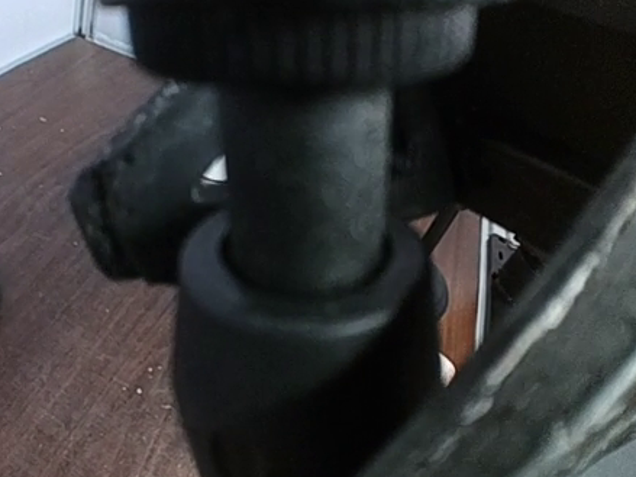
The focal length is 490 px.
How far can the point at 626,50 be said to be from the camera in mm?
62

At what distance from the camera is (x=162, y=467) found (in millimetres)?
315

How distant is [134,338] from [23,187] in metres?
0.215

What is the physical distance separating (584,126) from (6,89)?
685 mm

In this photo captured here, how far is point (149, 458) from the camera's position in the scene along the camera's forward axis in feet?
1.036

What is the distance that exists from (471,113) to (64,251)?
0.417 metres

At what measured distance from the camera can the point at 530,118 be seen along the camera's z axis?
0.086 meters

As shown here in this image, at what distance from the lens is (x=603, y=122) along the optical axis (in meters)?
0.074

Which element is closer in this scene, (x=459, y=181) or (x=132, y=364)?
(x=459, y=181)

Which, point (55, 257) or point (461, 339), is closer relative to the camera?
point (55, 257)

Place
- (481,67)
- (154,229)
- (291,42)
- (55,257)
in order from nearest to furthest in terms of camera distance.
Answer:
1. (291,42)
2. (154,229)
3. (481,67)
4. (55,257)

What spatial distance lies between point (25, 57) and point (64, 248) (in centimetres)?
39.5

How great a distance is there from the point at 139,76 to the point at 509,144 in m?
0.680

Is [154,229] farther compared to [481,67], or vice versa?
[481,67]

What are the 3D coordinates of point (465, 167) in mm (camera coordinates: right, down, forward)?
(32, -15, 102)

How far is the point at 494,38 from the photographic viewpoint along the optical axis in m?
0.081

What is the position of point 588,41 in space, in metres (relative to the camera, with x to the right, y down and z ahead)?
(0.044, -0.031, 0.066)

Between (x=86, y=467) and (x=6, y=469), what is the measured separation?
5.9 centimetres

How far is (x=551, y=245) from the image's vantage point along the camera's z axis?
93mm

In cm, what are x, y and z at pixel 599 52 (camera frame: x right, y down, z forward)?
(4.6, -2.9, 6.6)

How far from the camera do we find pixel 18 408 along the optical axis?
0.301 metres

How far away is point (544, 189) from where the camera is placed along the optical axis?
8.8 centimetres

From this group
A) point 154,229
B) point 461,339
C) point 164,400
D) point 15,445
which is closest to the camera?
point 154,229
